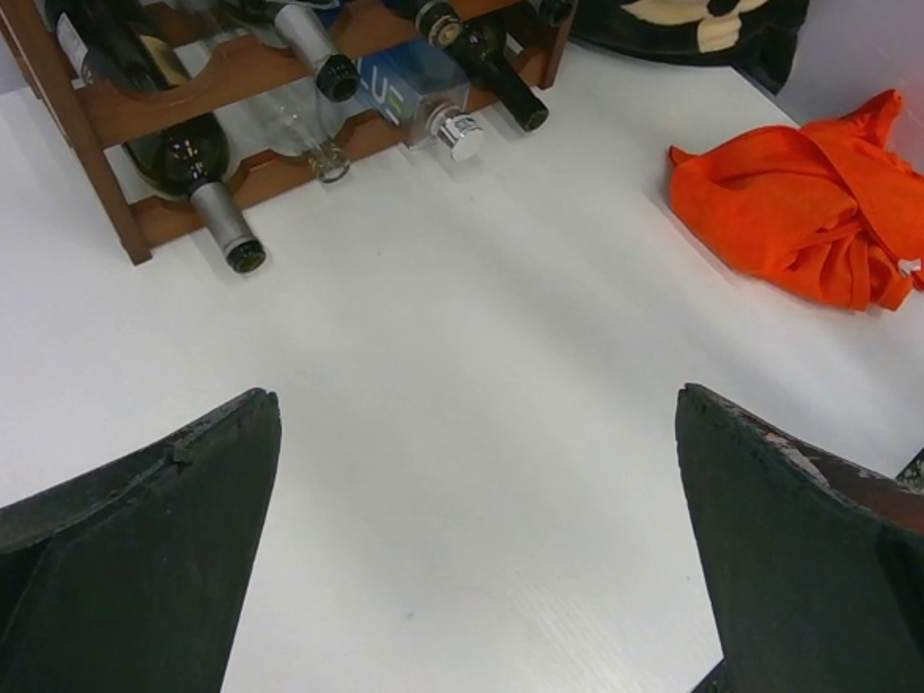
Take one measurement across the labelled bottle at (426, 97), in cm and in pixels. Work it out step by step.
Physical size ≈ 6.8 cm
Edge pixels: (398, 125), (458, 67)
Size in pixels = √((458 - 398)² + (125 - 67)²) = 83 px
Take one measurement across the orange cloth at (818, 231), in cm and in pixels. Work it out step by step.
Physical size ≈ 15.9 cm
Edge pixels: (791, 128), (838, 306)
Size in pixels = √((838 - 791)² + (306 - 128)²) = 184 px
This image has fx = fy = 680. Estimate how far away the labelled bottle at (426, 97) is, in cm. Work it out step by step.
Depth = focal length · physical size / size in pixels = 680 · 6.8 / 83 = 55.7 cm
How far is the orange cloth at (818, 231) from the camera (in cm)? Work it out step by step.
Depth = focal length · physical size / size in pixels = 680 · 15.9 / 184 = 58.8 cm
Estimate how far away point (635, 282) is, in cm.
58.4
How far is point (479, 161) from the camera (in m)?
0.626
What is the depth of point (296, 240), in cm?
55.5
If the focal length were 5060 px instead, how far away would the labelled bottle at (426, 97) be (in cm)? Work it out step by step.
Depth = focal length · physical size / size in pixels = 5060 · 6.8 / 83 = 414.6 cm
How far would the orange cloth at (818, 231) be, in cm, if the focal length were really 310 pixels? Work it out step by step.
Depth = focal length · physical size / size in pixels = 310 · 15.9 / 184 = 26.8 cm
